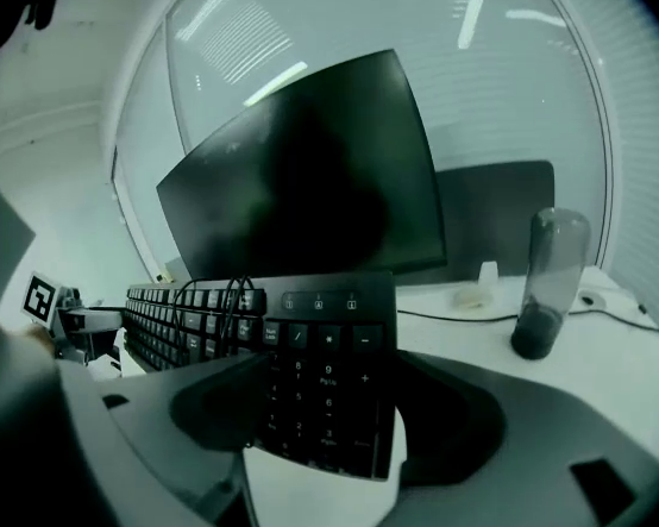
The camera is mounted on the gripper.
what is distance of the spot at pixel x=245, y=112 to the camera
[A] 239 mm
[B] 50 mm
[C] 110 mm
A
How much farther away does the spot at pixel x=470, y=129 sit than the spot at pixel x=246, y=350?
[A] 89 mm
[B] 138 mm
B
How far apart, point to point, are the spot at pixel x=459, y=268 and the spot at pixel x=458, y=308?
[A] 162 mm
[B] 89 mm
B
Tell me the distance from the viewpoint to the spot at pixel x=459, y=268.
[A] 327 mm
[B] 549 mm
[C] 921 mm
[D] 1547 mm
A
